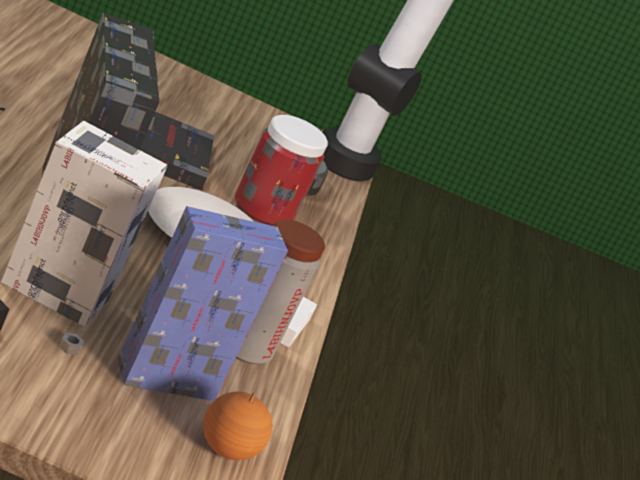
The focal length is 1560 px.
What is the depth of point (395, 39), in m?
1.994
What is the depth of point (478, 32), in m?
4.293
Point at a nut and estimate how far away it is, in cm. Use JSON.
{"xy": [71, 343], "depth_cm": 145.6}
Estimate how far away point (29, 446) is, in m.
1.322
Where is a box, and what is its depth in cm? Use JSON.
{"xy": [83, 222], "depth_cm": 146.4}
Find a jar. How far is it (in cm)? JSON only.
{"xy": [281, 170], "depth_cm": 180.7}
